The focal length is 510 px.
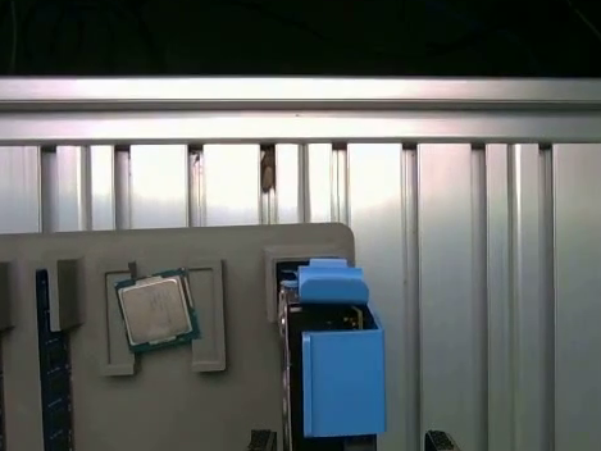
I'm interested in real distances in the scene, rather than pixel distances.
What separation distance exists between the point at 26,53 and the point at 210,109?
39.15 inches

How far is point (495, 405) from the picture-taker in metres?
0.28

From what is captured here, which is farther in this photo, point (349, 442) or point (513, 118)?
point (513, 118)

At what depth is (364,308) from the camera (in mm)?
135

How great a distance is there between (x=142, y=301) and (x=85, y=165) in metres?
0.08

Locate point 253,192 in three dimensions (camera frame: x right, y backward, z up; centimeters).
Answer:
(-2.6, -28.5, 1.8)

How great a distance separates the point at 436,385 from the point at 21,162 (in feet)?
0.86

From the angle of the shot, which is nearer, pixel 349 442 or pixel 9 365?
pixel 349 442

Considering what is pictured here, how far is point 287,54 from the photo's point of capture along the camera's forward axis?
108.4cm

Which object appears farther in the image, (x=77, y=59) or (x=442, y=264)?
(x=77, y=59)

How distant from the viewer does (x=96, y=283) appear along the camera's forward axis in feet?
0.88

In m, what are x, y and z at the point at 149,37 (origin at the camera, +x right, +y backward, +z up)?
(-0.313, -1.086, 0.389)

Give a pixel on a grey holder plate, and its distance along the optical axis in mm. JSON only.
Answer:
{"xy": [171, 441], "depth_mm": 270}

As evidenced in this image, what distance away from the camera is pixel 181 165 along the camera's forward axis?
0.935ft

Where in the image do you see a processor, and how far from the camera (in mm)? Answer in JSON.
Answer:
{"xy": [158, 311], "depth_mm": 260}

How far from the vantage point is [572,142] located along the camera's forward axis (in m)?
0.29

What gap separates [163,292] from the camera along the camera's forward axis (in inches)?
10.25

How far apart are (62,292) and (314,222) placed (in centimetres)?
13.4

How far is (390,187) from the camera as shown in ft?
0.94
